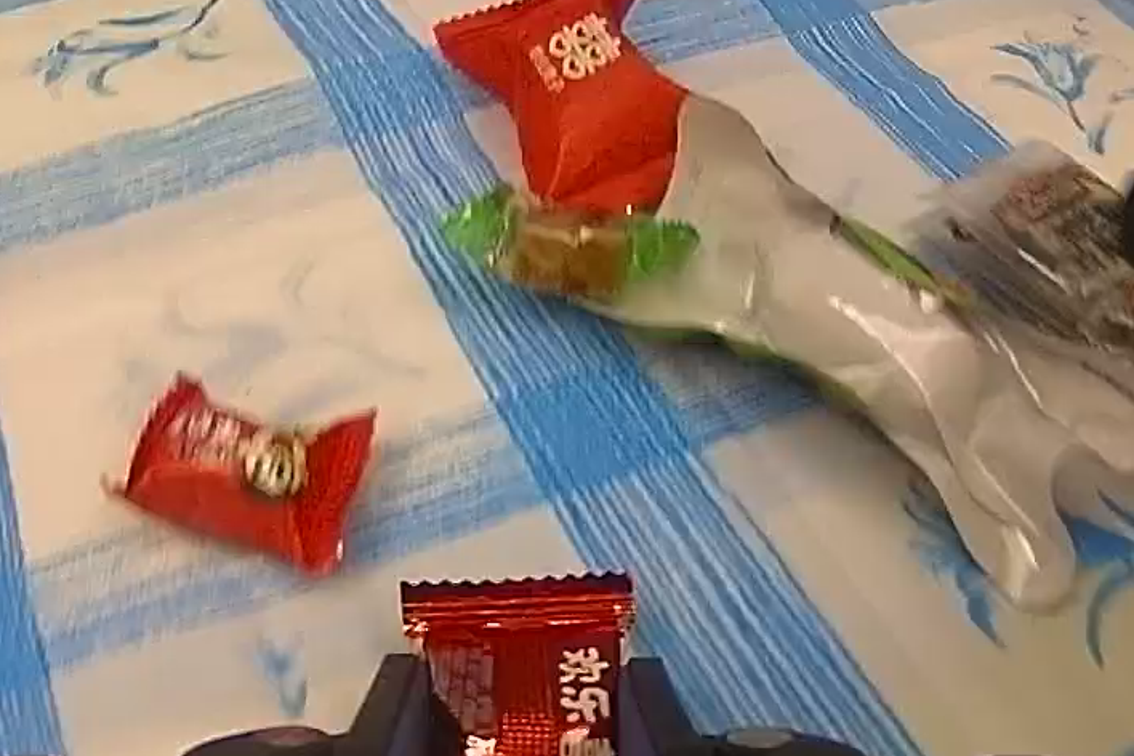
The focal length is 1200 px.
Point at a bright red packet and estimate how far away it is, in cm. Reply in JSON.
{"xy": [218, 471], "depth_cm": 18.4}
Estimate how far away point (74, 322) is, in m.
0.230
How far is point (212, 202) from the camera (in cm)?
25.5
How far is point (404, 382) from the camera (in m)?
0.221
